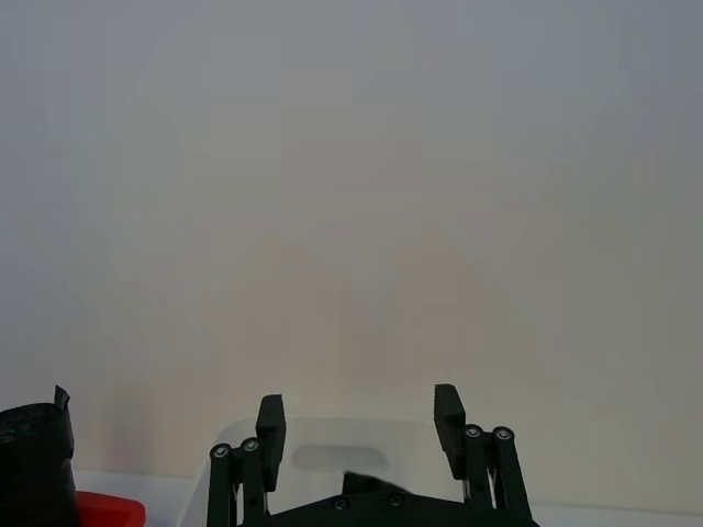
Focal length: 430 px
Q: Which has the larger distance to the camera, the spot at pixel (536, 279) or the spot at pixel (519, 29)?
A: the spot at pixel (536, 279)
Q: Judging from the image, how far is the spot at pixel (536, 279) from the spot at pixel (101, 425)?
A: ~17.0 inches
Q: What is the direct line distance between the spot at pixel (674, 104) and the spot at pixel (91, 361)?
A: ~20.7 inches
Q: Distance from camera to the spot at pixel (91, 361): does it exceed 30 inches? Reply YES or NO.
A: NO
